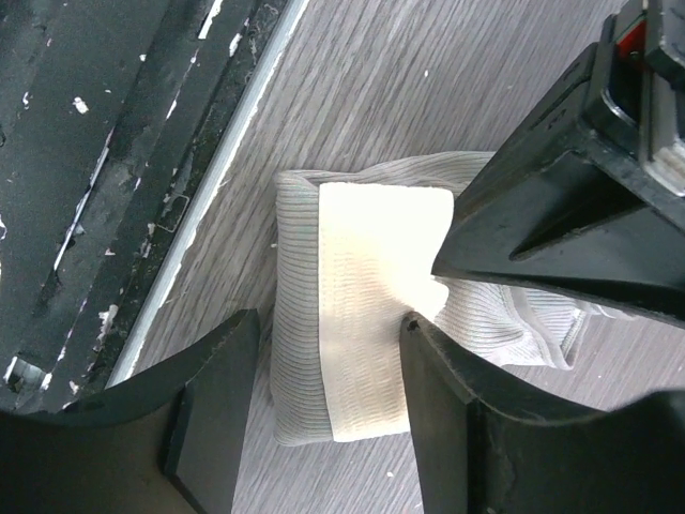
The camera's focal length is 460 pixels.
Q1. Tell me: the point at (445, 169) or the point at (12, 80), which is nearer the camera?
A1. point at (12, 80)

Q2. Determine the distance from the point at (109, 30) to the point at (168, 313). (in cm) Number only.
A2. 7.7

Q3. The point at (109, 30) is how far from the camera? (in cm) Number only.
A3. 10.9

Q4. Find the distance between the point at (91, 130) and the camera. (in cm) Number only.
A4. 11.4

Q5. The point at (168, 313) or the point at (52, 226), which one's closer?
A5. point at (52, 226)

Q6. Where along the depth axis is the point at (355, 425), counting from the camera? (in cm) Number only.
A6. 14.6

